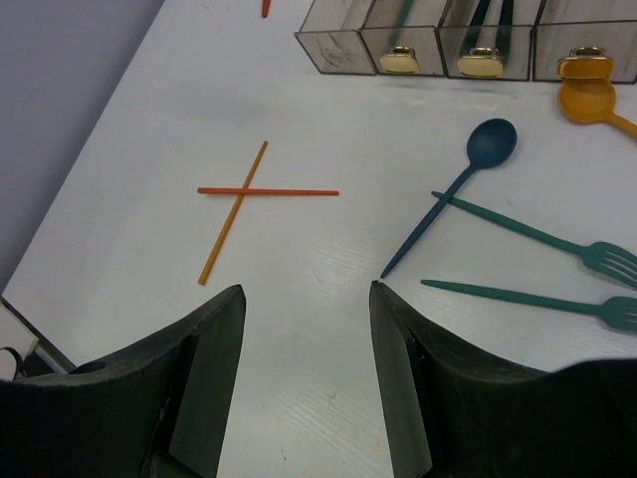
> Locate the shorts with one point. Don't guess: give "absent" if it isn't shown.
absent
> From this vantage point, how far off is the smooth white table at 129,149? Don't guess: give "absent" if it isn't shown.
Around 60.3 cm.
> Answer this for the image: the crossed sticks at 249,190 closer to the camera than pixel 582,124? Don't guess: give "absent" if it isn't shown.
No.
